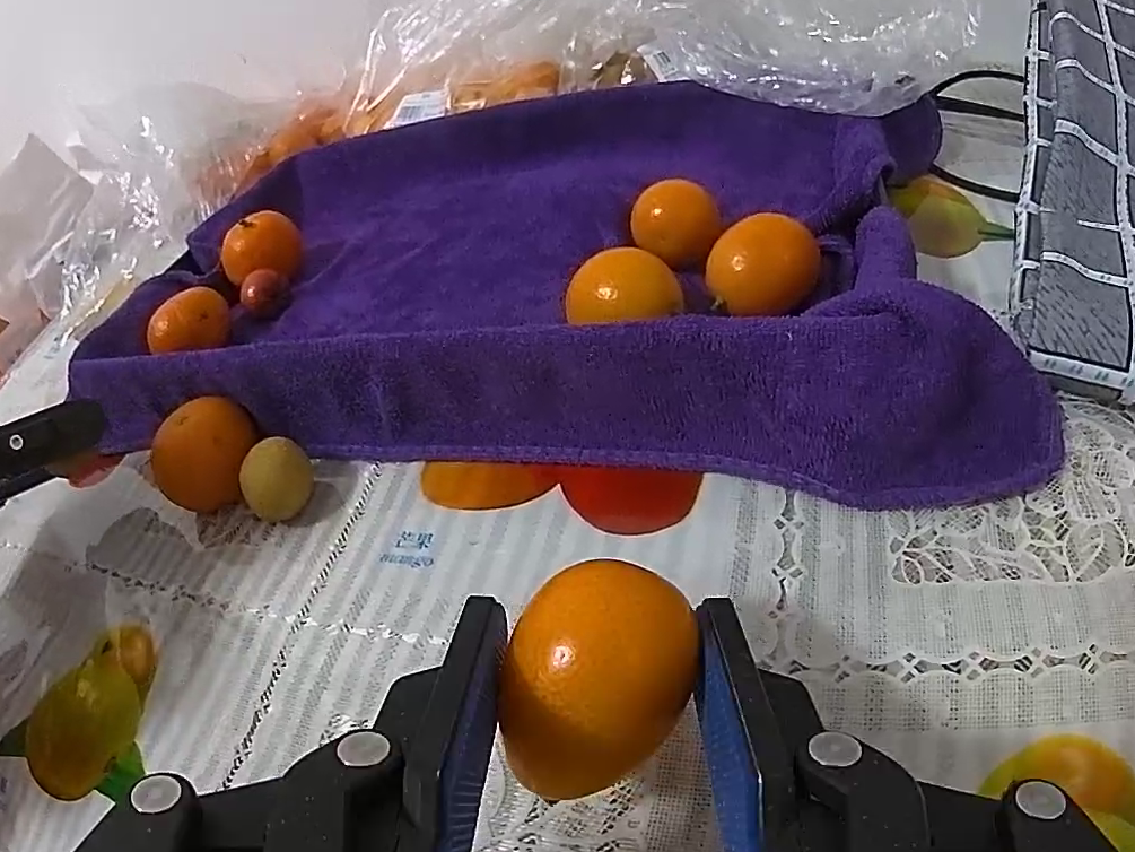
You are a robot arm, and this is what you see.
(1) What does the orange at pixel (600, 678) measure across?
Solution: Close to 1.1 in.
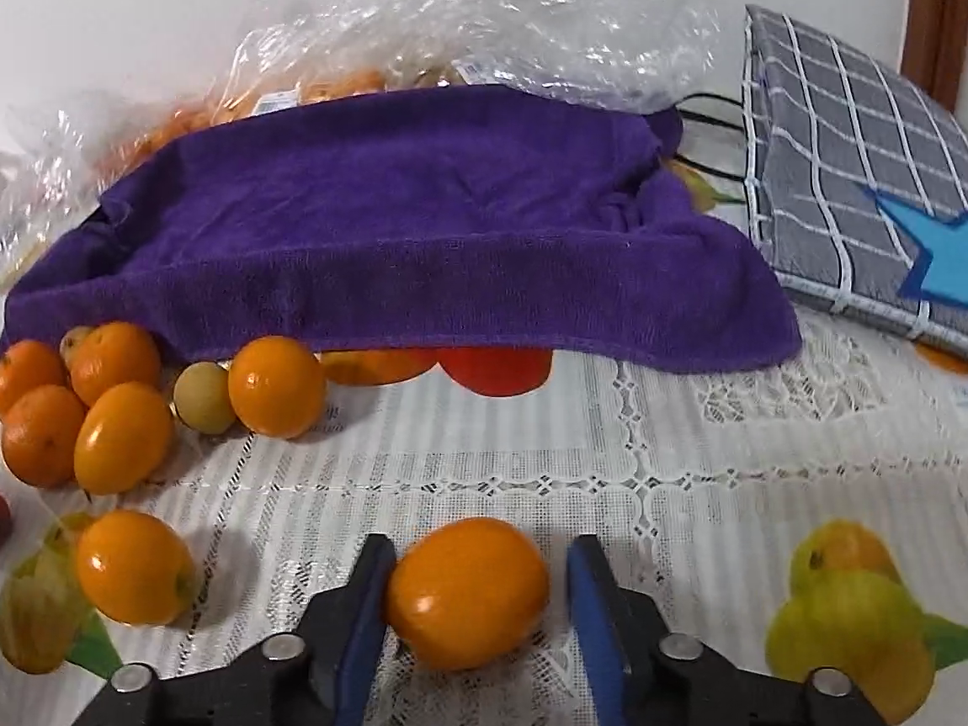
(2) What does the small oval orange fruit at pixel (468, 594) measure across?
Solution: Close to 1.4 in.
